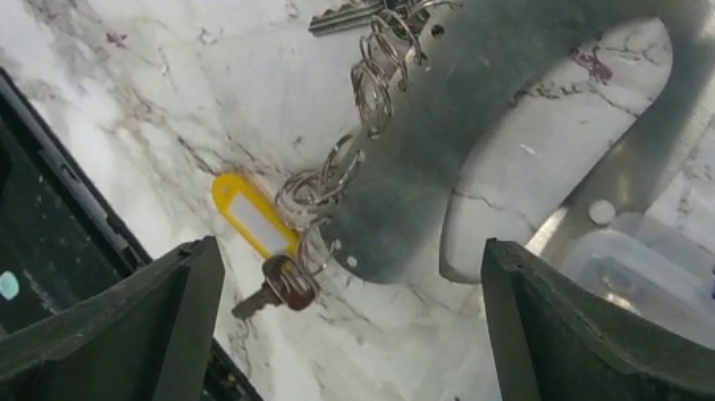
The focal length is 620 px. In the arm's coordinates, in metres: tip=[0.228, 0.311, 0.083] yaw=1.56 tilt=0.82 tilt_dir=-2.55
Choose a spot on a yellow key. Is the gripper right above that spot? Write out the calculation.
Yellow key: at (238, 200)
Spot straight below the gripper: (464, 192)
Gap right in the image ≈ -0.099 m
Gap up in the image ≈ -0.015 m
Image right, in the arm's axes = (cos(yaw), sin(yaw)) = (cos(1.56), sin(1.56)) = (0.011, 1.000)
Image up, in the arm's axes = (-sin(yaw), cos(yaw)) = (-1.000, 0.011)
Move = gap right * image right + gap up * image up = -0.099 * (0.011, 1.000) + (-0.015) * (-1.000, 0.011) = (0.014, -0.099) m
Target = tip + move = (0.228, 0.311) + (0.014, -0.099) = (0.242, 0.212) m
Distance to move = sqrt(0.014^2 + (-0.099)^2) = 0.100 m
Lined up (within 0.02 m)? 0.100 >= 0.02, so no
